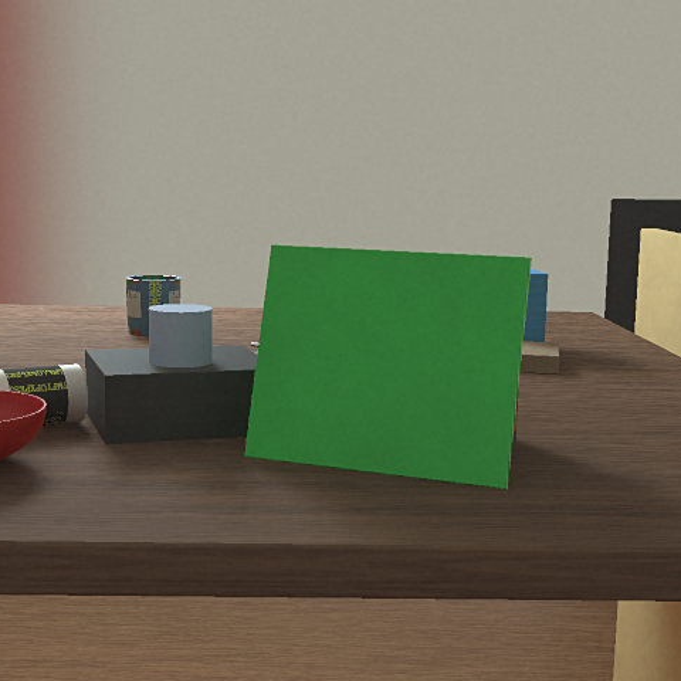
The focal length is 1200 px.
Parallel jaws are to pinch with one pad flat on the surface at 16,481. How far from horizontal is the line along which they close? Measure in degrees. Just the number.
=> 90
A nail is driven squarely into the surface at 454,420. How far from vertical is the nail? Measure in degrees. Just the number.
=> 74
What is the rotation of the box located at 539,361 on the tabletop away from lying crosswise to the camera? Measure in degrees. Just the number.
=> 81
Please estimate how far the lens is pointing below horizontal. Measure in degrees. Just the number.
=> 9
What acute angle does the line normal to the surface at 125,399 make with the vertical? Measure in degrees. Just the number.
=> 90
